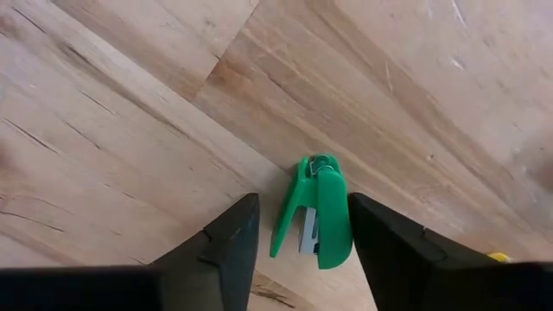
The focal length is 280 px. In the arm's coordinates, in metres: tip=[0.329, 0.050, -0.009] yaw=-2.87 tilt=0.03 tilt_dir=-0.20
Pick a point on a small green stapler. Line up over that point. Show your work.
Small green stapler: pixel (314, 212)
Spot straight below the gripper: (306, 204)
Error right in the picture ≈ 0.003 m
Error up in the picture ≈ 0.006 m (as if seen from straight overhead; perspective puts the point's pixel below the landing spot)
Picture right, in the arm's axes = (cos(yaw), sin(yaw)) = (cos(-2.87), sin(-2.87)) = (-0.963, -0.268)
Picture up, in the arm's axes = (-sin(yaw), cos(yaw)) = (0.268, -0.963)
Move = error right × picture right + error up × picture up = 0.003 × (-0.963, -0.268) + 0.006 × (0.268, -0.963) = (-0.001, -0.007) m
Goal = tip + move = (0.329, 0.050) + (-0.001, -0.007) = (0.328, 0.043) m
Length of the move = √((-0.001)² + (-0.007)²) = 0.007 m
Lined up before the move (within 0.02 m)? 0.007 < 0.02, so yes
